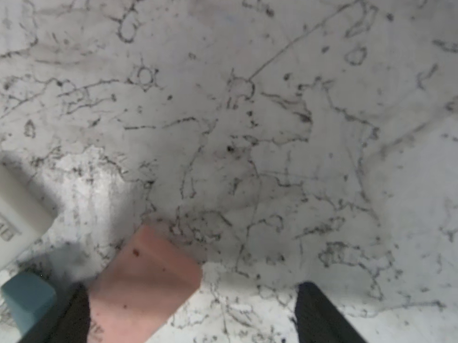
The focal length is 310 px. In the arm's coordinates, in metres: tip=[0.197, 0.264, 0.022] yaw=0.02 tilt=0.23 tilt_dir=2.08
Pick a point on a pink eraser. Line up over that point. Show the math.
Pink eraser: pixel (149, 279)
Going straight down, the gripper lands at: (199, 291)
Gap right in the picture ≈ -0.016 m
Gap up in the picture ≈ 0.004 m
Picture right, in the arm's axes = (cos(yaw), sin(yaw)) = (cos(0.02), sin(0.02)) = (1.000, 0.020)
Picture up, in the arm's axes = (-sin(yaw), cos(yaw)) = (-0.020, 1.000)
Move = gap right × picture right + gap up × picture up = -0.016 × (1.000, 0.020) + 0.004 × (-0.020, 1.000) = (-0.016, 0.004) m
New position = tip + move = (0.197, 0.264) + (-0.016, 0.004) = (0.181, 0.268) m
Length of the move = √((-0.016)² + 0.004²) = 0.016 m
Lined up to begin with (within 0.02 m)? 0.016 < 0.02, so yes
